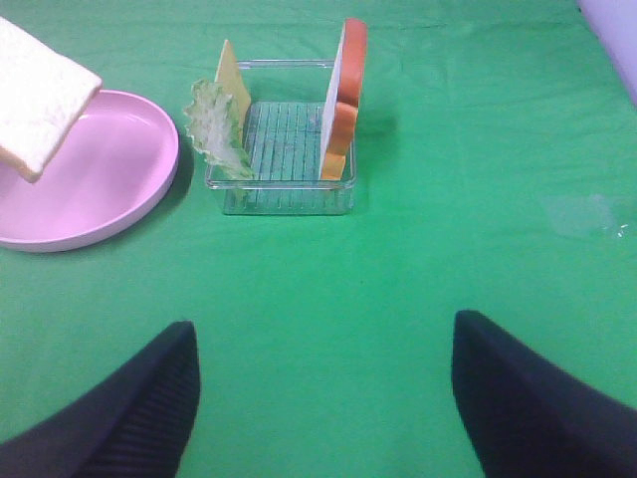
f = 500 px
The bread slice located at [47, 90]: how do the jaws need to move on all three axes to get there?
Left 190 millimeters, up 31 millimeters, forward 275 millimeters.
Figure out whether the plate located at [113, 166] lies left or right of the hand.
Left.
